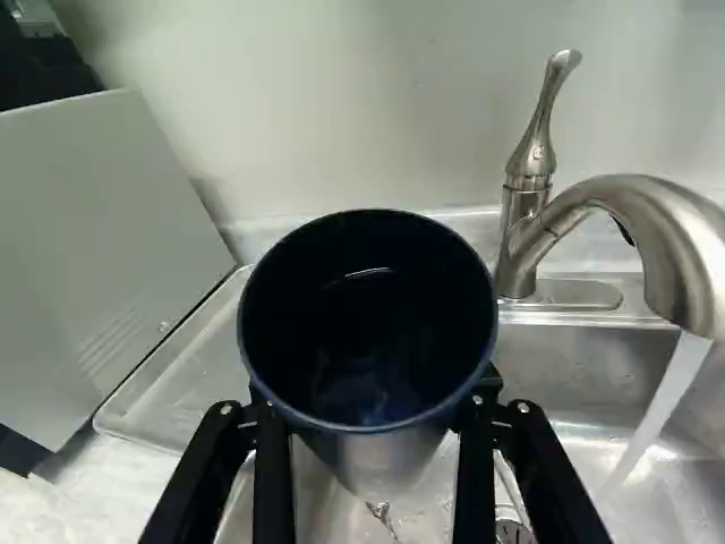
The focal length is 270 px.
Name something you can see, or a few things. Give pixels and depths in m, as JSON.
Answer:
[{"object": "metal tray", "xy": [171, 380], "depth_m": 0.370}, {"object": "faucet handle", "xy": [543, 126], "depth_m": 0.252}, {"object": "dark blue cup", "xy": [368, 329], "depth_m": 0.162}]

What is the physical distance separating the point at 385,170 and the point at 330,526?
0.51 metres

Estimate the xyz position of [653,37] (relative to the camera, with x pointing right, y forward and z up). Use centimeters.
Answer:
(29.9, 26.8, 26.2)

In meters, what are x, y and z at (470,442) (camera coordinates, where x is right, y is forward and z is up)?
(0.038, 0.105, -0.062)

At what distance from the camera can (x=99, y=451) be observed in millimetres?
293

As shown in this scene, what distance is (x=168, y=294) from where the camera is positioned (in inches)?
15.39

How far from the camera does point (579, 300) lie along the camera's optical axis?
34.5cm

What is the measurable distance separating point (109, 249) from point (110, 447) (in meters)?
0.23

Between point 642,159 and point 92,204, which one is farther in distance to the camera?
point 642,159

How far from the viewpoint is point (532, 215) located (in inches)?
11.25

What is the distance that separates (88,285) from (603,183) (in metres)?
0.49

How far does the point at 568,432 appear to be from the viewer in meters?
0.40

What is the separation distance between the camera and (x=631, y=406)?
36.5 centimetres

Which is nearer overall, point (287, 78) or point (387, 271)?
point (387, 271)

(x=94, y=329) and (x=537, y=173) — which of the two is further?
(x=94, y=329)

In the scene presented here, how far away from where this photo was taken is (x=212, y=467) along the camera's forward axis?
3.86 inches

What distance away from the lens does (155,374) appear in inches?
14.33

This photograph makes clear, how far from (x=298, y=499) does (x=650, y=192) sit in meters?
0.41
